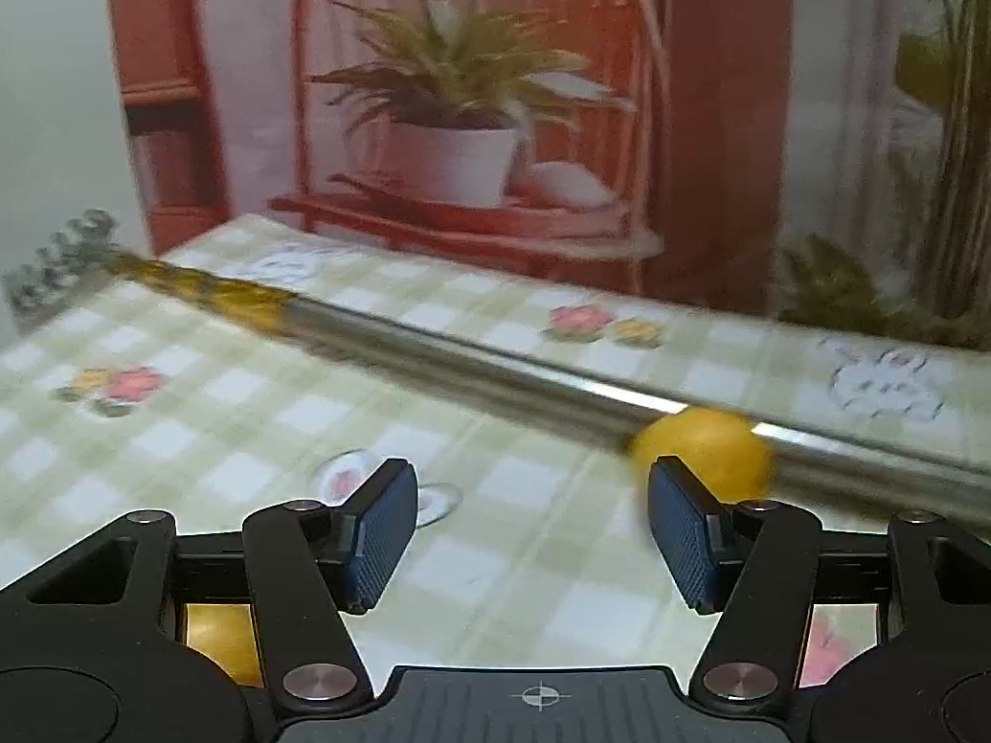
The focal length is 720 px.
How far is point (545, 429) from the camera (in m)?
0.379
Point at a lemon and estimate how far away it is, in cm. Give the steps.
Location: (716, 445)
Endpoints: (651, 425), (770, 474)
Apparent span = sqrt((770 - 651)^2 + (474 - 425)^2) = 129 px
Real span ≈ 5.6 cm
Distance from the camera = focal length * real span / apparent span = 720 * 5.6 / 129 = 31.3 cm
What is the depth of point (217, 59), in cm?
78.0
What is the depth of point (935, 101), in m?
0.534
